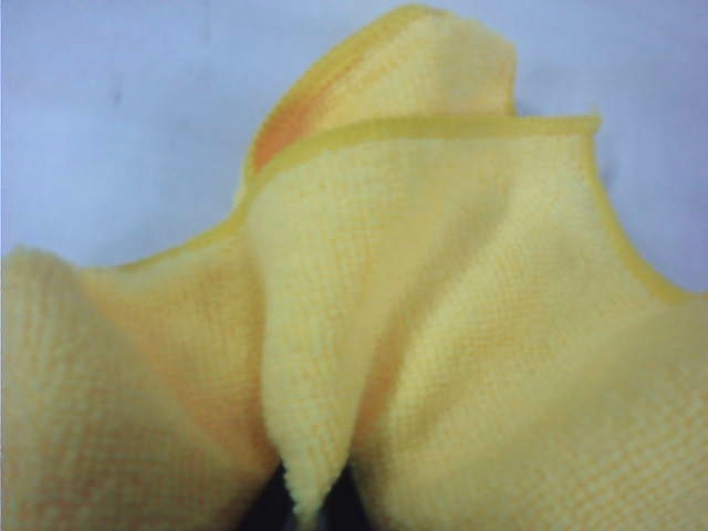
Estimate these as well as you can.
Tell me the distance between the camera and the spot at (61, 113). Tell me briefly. 14.2 cm or so.
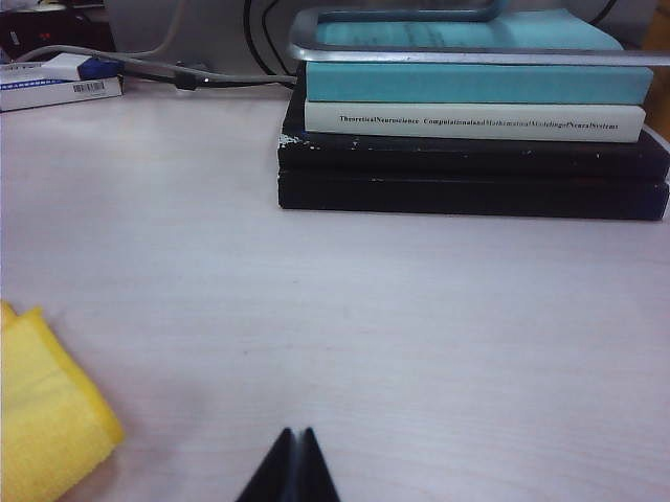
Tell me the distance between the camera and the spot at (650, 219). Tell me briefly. 36.6 cm or so.
